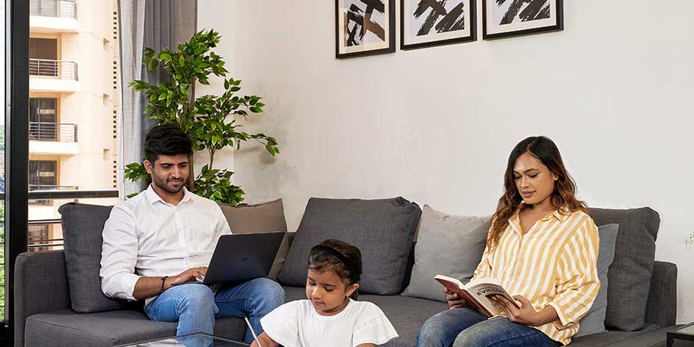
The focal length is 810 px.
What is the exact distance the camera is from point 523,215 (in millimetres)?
2768

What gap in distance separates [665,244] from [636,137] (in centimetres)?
44

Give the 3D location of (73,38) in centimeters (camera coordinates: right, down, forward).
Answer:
(-145, -72, 454)

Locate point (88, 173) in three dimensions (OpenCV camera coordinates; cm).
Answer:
(-140, 0, 459)

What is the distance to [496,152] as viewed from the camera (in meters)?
3.64

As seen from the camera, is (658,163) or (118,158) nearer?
(658,163)

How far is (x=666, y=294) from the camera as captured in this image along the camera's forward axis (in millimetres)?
2901

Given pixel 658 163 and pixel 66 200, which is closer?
pixel 658 163

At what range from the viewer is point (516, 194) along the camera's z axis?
282cm

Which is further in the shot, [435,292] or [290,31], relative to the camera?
[290,31]

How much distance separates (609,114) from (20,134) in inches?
113

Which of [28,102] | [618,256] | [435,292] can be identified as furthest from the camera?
[28,102]

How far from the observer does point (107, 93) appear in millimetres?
4675

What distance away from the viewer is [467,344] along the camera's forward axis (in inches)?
96.4

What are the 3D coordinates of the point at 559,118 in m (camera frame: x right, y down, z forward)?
(0.90, -0.24, 3.40)

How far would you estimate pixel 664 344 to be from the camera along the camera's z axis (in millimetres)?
2653

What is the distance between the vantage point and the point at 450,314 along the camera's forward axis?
8.76 ft

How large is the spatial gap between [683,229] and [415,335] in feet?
3.72

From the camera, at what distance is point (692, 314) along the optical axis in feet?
9.87

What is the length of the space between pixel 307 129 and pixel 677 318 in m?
2.26

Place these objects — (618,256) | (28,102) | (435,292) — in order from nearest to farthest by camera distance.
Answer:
(618,256)
(435,292)
(28,102)

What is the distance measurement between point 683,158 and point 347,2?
6.62ft

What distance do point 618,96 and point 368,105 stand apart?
1417 millimetres
